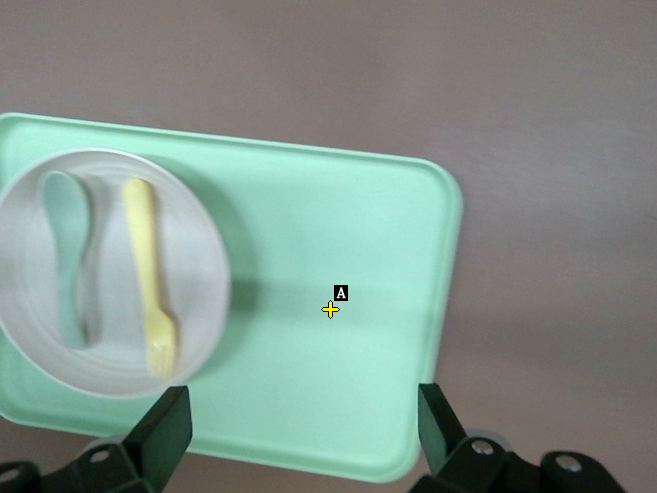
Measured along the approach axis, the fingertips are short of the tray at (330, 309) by 15.3 cm.
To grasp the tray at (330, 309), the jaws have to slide right.
